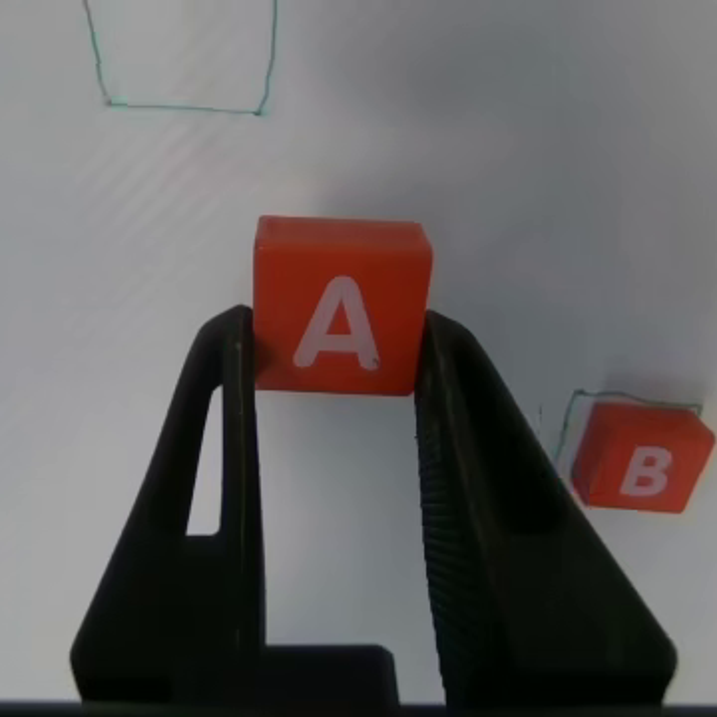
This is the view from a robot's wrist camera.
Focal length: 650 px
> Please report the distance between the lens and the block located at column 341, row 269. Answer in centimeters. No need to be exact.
That's 11cm.
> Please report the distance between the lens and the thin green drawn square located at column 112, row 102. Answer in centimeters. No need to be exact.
That's 16cm.
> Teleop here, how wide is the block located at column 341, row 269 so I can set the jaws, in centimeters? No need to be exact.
Looks like 3cm.
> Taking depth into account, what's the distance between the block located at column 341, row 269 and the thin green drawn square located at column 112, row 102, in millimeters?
approx 88mm
